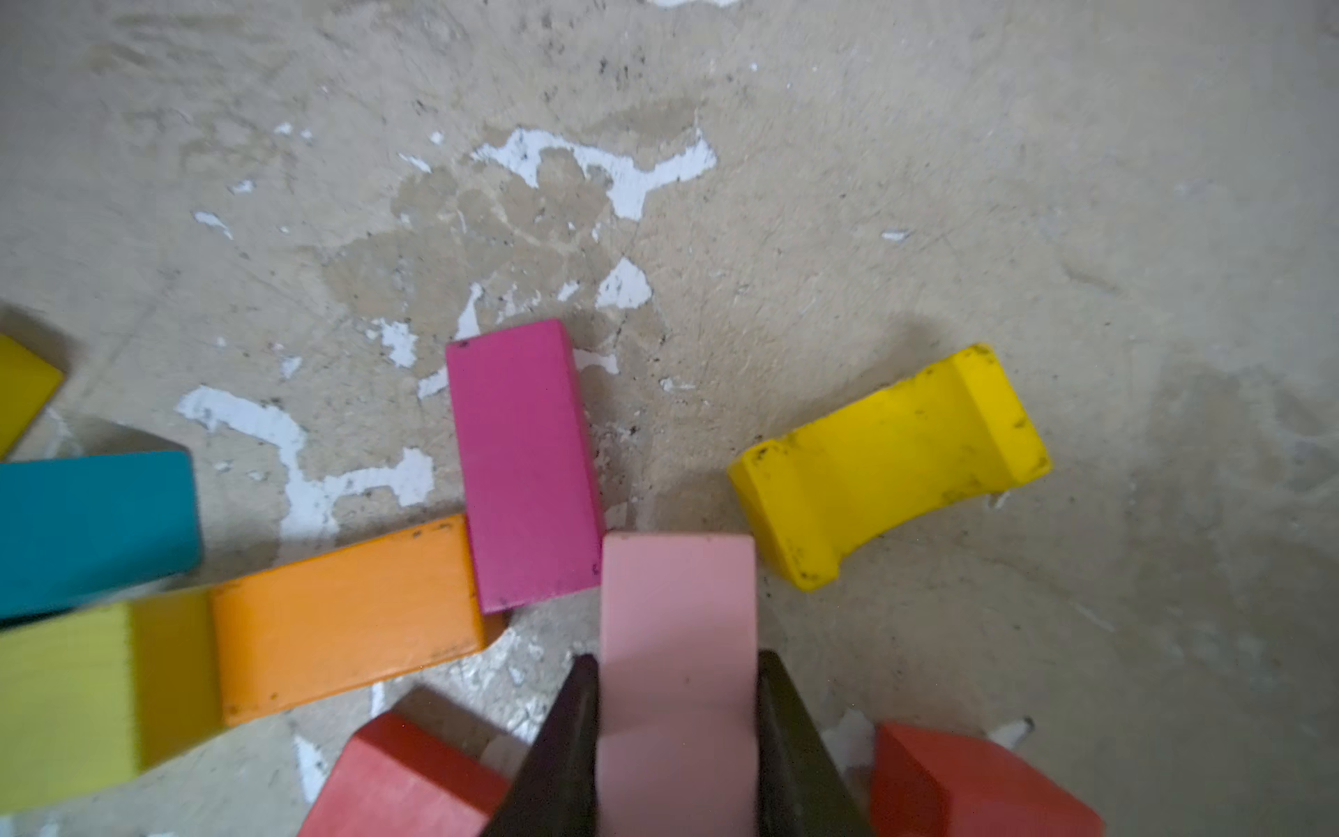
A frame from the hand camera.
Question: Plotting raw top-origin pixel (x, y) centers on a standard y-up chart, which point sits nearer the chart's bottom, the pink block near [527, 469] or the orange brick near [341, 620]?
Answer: the pink block

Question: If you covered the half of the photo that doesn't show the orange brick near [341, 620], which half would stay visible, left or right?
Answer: left

